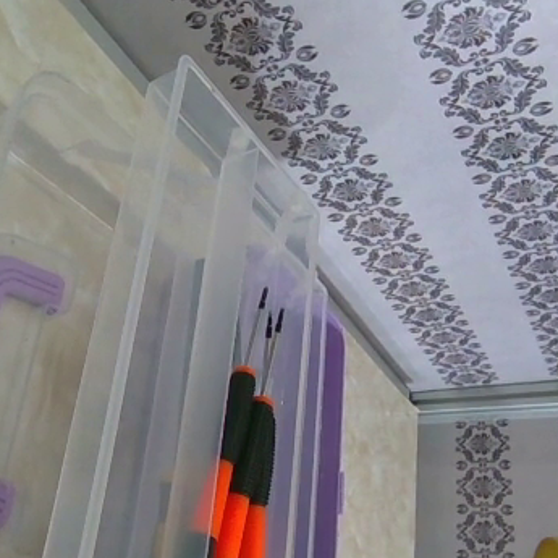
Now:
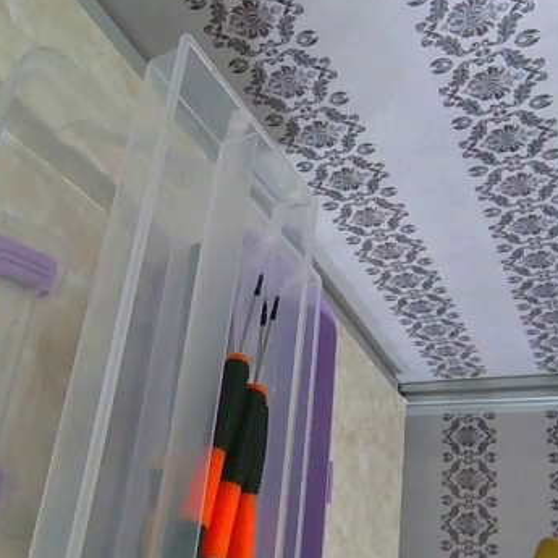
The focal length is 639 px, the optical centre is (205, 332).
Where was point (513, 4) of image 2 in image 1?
[510, 13]
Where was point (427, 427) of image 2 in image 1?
[440, 435]
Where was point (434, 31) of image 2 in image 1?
[432, 43]
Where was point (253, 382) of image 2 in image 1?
[259, 394]
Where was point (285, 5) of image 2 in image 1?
[284, 22]
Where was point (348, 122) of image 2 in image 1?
[350, 134]
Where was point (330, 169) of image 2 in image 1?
[334, 180]
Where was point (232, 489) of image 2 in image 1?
[240, 501]
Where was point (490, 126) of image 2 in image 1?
[492, 134]
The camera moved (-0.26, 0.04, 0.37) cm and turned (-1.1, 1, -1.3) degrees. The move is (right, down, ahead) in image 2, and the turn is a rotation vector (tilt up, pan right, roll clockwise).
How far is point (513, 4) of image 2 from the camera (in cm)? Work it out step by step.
Match in image 1: (510, 13)
Lens distortion: small
Corrected for the turn = (510, 13) rotated by (1.1, -1, 1.3) degrees = (507, 7)
Disparity in x = 507 - 513 = -6 px, too small to triangulate
Depth: about 39.7 cm
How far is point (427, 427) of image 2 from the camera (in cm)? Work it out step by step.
Match in image 1: (440, 435)
Lens distortion: small
Corrected for the turn = (440, 435) rotated by (1.1, -1, 1.3) degrees = (425, 427)
Disparity in x = 425 - 427 = -2 px, too small to triangulate
Depth: about 91.2 cm
